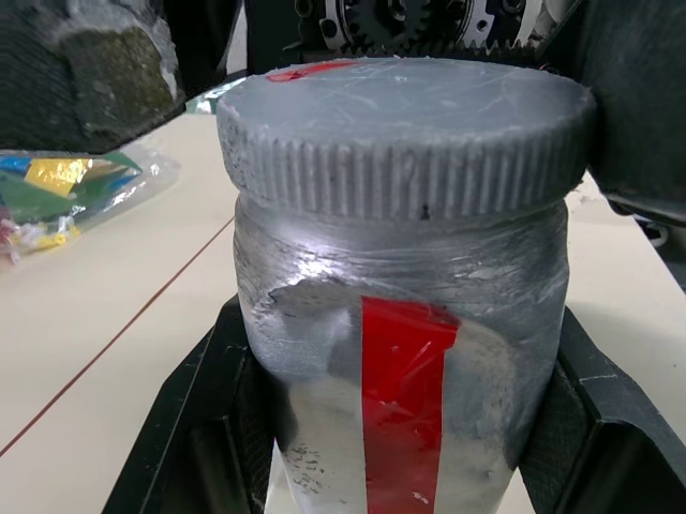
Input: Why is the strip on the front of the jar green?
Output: It's red, not green.
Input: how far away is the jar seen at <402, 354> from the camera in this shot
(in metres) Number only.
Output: 0.056
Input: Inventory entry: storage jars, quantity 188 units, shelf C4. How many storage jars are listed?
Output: The entry lists 188 units.
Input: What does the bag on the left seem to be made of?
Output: It seems to be made of clear plastic.
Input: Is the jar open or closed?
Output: Closed
